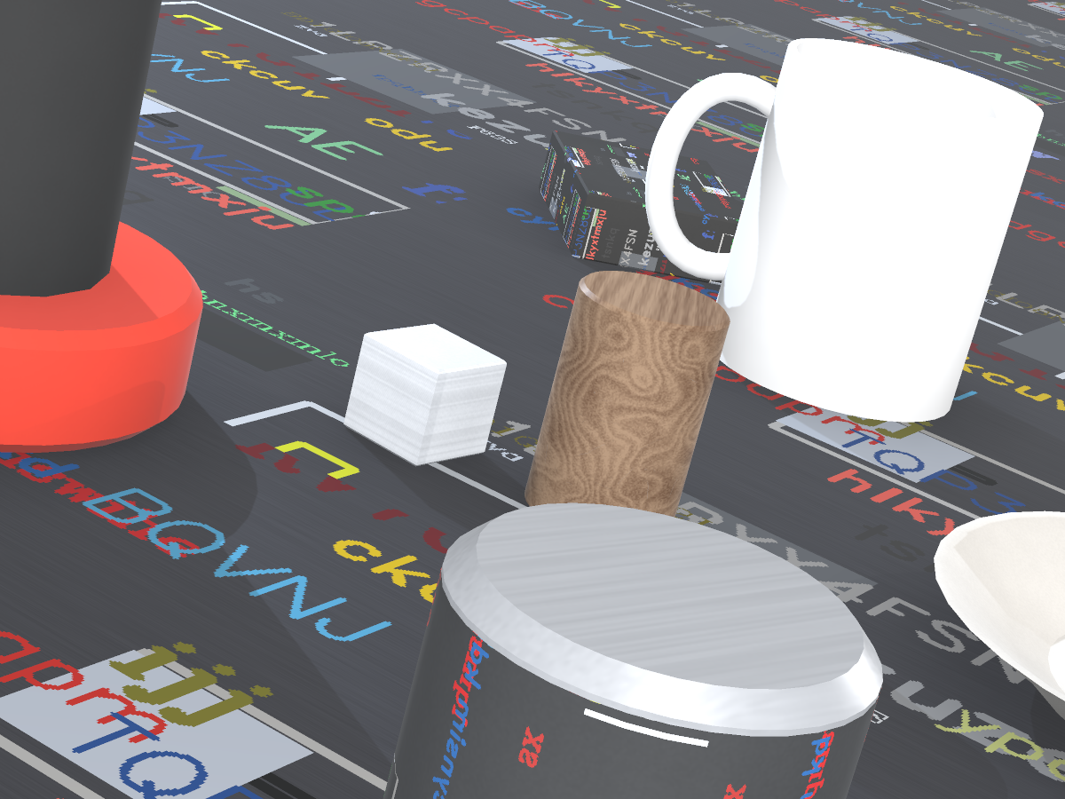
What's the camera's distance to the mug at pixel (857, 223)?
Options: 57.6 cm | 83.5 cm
83.5 cm
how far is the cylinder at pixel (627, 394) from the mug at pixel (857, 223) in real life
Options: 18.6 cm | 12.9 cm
18.6 cm
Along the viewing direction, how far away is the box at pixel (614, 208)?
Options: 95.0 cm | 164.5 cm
95.0 cm
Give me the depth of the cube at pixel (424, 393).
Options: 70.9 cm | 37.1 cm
70.9 cm
